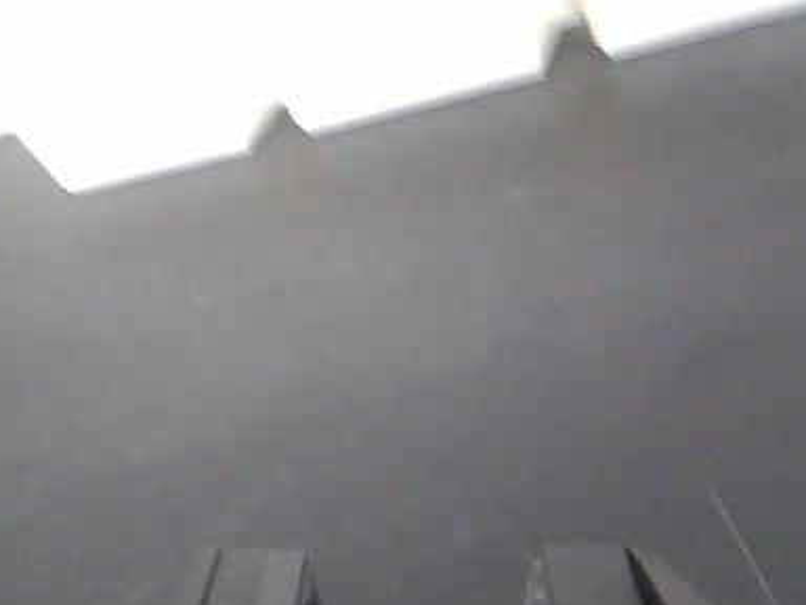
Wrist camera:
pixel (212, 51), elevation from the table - 2.1 inches
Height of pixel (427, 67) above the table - 0.6 inches
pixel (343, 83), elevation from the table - 0.8 inches
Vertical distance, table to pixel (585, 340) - 0.0 inches
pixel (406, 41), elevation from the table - 1.2 inches
